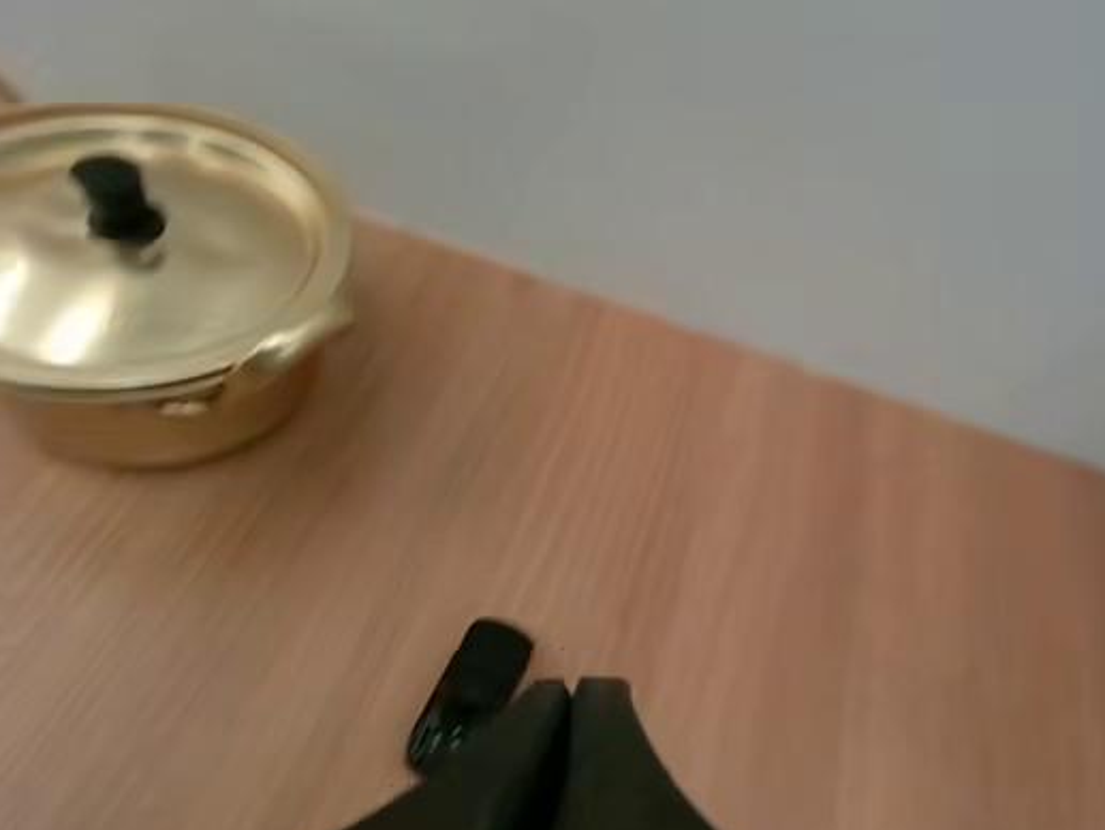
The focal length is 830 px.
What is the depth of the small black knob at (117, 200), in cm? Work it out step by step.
Actual size ≈ 2.0 cm
Endpoints: (90, 210), (145, 191)
Apparent size = sqrt((145 - 90)^2 + (210 - 191)^2) = 58 px
Distance = focal length * actual size / apparent size = 830 * 2.0 / 58 = 28.6 cm
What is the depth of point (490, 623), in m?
0.329
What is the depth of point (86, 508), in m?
0.331
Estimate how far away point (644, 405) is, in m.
0.436
